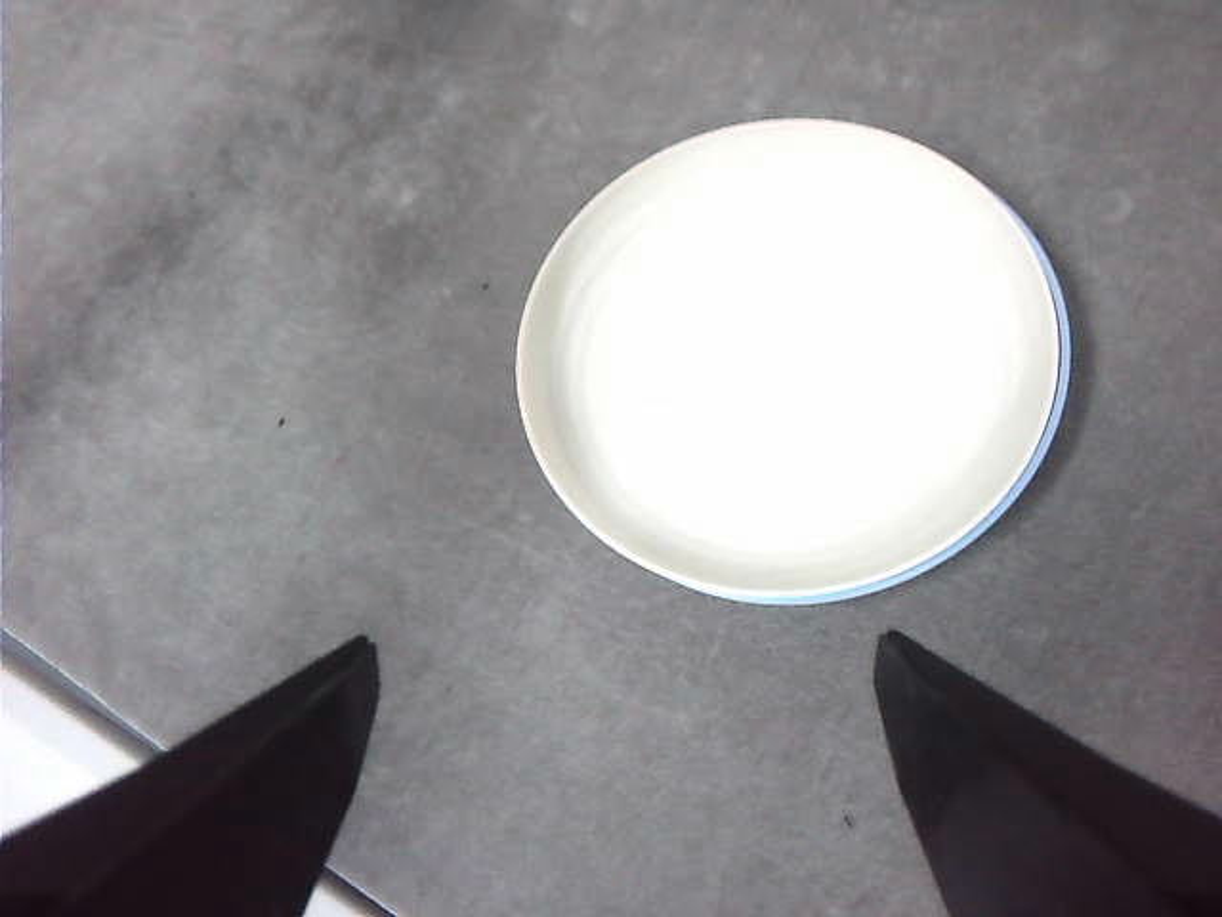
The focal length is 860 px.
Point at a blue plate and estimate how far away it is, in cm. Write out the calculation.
Position in the image: (1053, 381)
Opposite edges: (516, 362), (1070, 362)
Size in the image = 1070 - 516 = 554 px
Actual size ≈ 21.7 cm
Distance from the camera = focal length * actual size / size in the image = 860 * 21.7 / 554 = 33.7 cm
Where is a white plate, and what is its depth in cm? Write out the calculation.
Position in the image: (789, 354)
Opposite edges: (516, 362), (1070, 362)
Size in the image = 1070 - 516 = 554 px
Actual size ≈ 21.7 cm
Distance from the camera = focal length * actual size / size in the image = 860 * 21.7 / 554 = 33.7 cm
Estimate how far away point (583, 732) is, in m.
0.33
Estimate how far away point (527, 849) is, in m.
0.32
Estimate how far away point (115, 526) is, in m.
0.43
